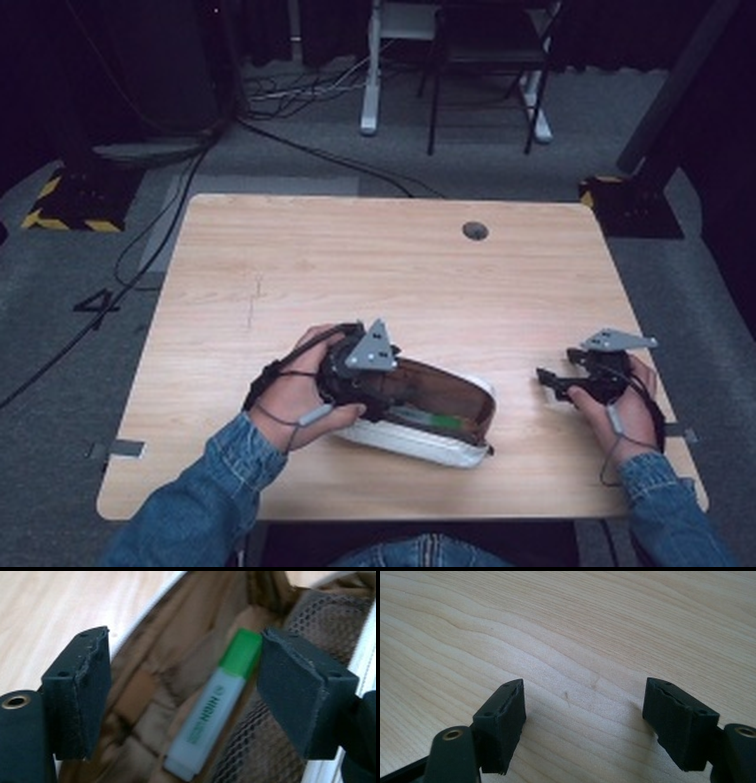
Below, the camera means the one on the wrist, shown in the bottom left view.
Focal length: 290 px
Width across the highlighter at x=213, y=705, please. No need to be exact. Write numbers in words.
two centimetres
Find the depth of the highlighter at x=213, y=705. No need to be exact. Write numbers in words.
twenty centimetres
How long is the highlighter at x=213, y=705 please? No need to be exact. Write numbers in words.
twelve centimetres
